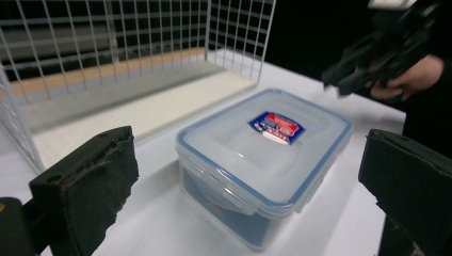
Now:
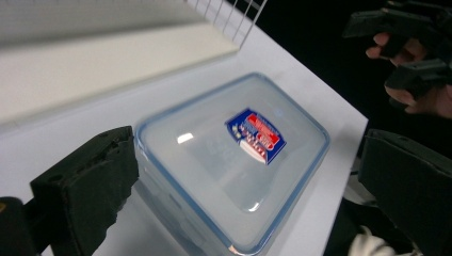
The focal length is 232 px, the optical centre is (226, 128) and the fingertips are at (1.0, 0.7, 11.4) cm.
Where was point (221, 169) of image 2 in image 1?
[249, 151]
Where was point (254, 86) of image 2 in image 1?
[269, 97]
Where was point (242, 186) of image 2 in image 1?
[269, 160]
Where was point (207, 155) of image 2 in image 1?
[236, 144]
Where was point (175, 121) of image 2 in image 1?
[208, 127]
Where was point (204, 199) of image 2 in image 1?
[238, 171]
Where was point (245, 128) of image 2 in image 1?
[265, 123]
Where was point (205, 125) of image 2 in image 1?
[231, 126]
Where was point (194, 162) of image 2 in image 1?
[226, 150]
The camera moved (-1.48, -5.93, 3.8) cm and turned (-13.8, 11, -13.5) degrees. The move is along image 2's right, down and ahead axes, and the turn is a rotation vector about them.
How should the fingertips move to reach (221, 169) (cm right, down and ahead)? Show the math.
Match in image 1: (249, 151)
Lens distortion: small
Corrected for the turn = (249, 151) rotated by (13.8, -11, 13.5) degrees = (205, 95)
Shift in y = 95 - 169 = -74 px
Pixels from centre = 95 - 128 = -33 px
Depth = (focal length * move down - pixels from centre * move ahead) / shift = (232 * (-5.93) - (-33) * 3.8) / (-74) = (-1375.76 - (-125.4)) / (-74) = -1250.36 / (-74) = 16.9 cm
Right of the camera = (x - centre x) * depth / focal length = (221 - 226) * 16.9 / 232 = -0.4 cm
Down from the camera = (y - centre y) * depth / focal length = (169 - 128) * 16.9 / 232 = 3.0 cm
From the fingertips = (right, down, depth) - fingertips = (-0.4, 3.0, 16.9) - (1.0, 0.7, 11.4) = (-1.4, 2.3, 5.5) cm
If I closed now, would that point be between the fingertips? no
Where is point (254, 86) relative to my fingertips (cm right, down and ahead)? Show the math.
Match in image 1: (269, 97)
Lens distortion: small
Corrected for the turn = (269, 97) rotated by (13.8, -11, 13.5) degrees = (238, 45)
Shift in y = 45 - 86 = -41 px
Pixels from centre = 45 - 128 = -83 px
Depth = (focal length * move down - pixels from centre * move ahead) / shift = (232 * (-5.93) - (-83) * 3.8) / (-41) = (-1375.76 - (-315.4)) / (-41) = -1060.36 / (-41) = 25.9 cm
Right of the camera = (x - centre x) * depth / focal length = (254 - 226) * 25.9 / 232 = 3.1 cm
Down from the camera = (y - centre y) * depth / focal length = (86 - 128) * 25.9 / 232 = -4.7 cm
From the fingertips = (right, down, depth) - fingertips = (3.1, -4.7, 25.9) - (1.0, 0.7, 11.4) = (2.1, -5.4, 14.5) cm
If I closed now, would that point be between the fingertips? no
